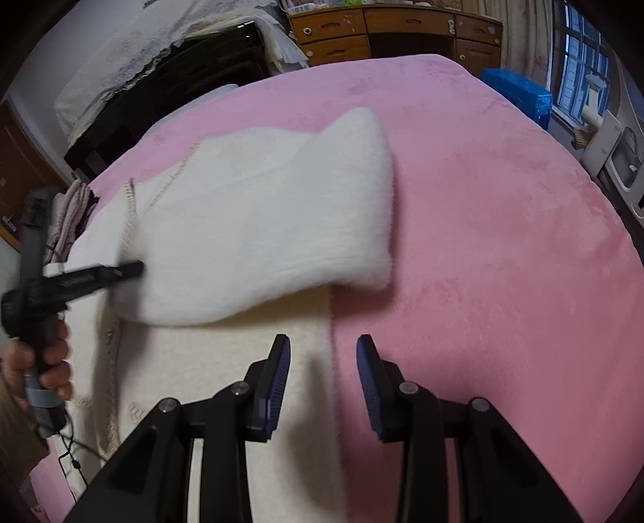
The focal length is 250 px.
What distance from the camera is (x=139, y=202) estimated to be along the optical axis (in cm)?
32.2

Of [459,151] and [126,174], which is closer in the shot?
[459,151]

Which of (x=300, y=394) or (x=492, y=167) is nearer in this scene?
(x=300, y=394)

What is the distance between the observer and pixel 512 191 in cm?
18.6

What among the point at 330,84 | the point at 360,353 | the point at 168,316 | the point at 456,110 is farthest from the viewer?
the point at 330,84

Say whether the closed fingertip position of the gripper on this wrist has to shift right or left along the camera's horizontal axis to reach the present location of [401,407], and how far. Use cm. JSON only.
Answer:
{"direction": "right", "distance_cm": 2.5}

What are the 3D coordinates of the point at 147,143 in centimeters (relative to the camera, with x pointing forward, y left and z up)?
(47.4, 47.9, 36.3)

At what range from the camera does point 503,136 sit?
231mm

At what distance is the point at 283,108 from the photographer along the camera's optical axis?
34.6 centimetres

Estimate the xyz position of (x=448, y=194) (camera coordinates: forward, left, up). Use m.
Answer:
(0.201, -0.119, 0.077)

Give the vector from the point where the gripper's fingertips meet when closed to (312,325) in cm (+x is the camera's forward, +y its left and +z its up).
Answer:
(4.2, 0.8, 0.2)

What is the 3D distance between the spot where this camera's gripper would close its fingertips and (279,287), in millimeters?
47

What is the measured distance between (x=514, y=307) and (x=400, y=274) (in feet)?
0.320

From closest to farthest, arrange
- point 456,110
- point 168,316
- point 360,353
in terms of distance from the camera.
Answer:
point 360,353 < point 168,316 < point 456,110

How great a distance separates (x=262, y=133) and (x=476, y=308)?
1.104 ft

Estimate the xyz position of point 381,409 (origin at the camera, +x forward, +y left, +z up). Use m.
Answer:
(0.070, -0.019, -0.043)

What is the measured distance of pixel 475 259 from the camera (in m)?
0.167

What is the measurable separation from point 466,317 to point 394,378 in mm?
101

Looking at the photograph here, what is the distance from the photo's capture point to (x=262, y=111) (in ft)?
1.178

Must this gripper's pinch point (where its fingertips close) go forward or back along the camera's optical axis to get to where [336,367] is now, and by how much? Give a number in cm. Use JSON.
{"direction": "forward", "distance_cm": 2.8}

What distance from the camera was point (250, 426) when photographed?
0.064 meters

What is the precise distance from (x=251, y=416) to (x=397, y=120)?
0.351 meters

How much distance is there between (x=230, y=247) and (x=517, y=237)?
10.04 inches

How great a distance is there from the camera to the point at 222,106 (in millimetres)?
434

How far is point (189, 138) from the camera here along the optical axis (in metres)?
0.385

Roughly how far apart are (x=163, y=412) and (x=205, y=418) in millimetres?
15

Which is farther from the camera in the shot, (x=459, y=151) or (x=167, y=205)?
(x=167, y=205)
